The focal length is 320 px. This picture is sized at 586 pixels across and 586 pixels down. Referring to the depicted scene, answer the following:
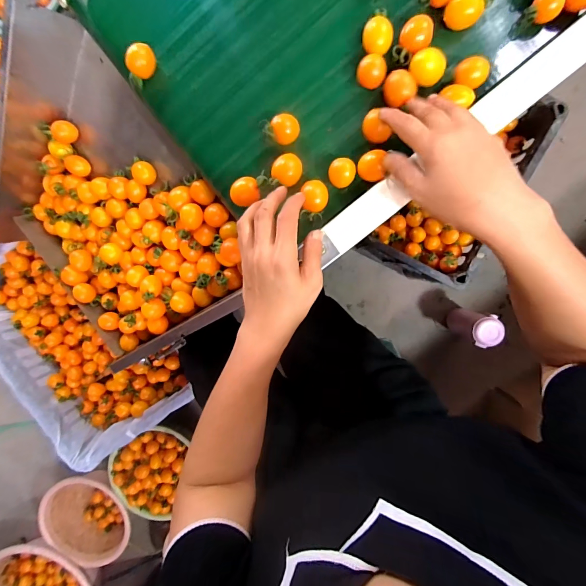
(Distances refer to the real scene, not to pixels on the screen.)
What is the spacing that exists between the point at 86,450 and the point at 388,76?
2.746 ft

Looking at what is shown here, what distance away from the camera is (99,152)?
0.484 metres

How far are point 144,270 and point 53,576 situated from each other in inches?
43.27

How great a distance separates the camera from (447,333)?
851 millimetres

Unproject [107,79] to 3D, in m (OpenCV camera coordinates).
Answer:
(-0.251, -0.290, 0.426)

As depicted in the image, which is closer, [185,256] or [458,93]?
[458,93]

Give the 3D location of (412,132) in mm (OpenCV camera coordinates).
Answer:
(104, -140, 274)

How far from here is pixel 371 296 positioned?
856mm

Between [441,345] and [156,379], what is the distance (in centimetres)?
72.2

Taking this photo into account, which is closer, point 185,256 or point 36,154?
point 185,256

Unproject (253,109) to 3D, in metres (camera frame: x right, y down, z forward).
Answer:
(-0.043, -0.206, 0.352)

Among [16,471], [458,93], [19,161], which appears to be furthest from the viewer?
[16,471]

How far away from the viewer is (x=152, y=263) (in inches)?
18.62

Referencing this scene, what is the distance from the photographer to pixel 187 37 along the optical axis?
0.355 m

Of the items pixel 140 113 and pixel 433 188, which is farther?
pixel 140 113

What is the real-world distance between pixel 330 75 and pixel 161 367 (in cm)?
62.2

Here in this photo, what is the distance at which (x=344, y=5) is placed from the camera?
0.335m

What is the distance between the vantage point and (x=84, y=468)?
645 millimetres

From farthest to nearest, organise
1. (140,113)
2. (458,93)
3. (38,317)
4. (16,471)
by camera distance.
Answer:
1. (16,471)
2. (38,317)
3. (140,113)
4. (458,93)

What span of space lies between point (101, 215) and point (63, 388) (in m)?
0.446

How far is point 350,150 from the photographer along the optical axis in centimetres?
35.0

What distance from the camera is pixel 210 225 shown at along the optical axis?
406mm

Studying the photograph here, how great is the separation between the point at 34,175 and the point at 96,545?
1065 millimetres
